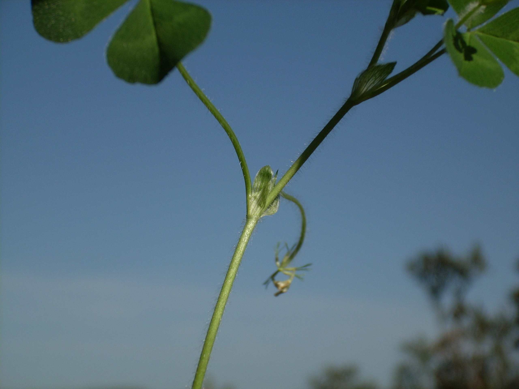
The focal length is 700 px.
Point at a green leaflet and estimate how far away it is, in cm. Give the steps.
Location: (472, 58)
Edges: (445, 27), (497, 85)
Size in pixels = √((497 − 445)² + (85 − 27)²) = 78 px
Physical size ≈ 1.1 cm
Distance = focal length × physical size / size in pixels = 700 × 1.1 / 78 = 9.9 cm
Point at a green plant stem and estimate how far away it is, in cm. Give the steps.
Location: (344, 111)
Edges: (265, 201), (442, 41)
Size in pixels = √((442 − 265)² + (201 − 41)²) = 239 px
Physical size ≈ 3.2 cm
Distance = focal length × physical size / size in pixels = 700 × 3.2 / 239 = 9.4 cm
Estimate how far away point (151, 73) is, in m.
0.089
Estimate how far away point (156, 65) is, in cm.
8.8
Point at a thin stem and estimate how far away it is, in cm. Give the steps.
Location: (223, 125)
Edges: (179, 62), (248, 208)
Size in pixels = √((248 − 179)² + (208 − 62)²) = 161 px
Physical size ≈ 2.2 cm
Distance = focal length × physical size / size in pixels = 700 × 2.2 / 161 = 9.6 cm
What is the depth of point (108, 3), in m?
0.090
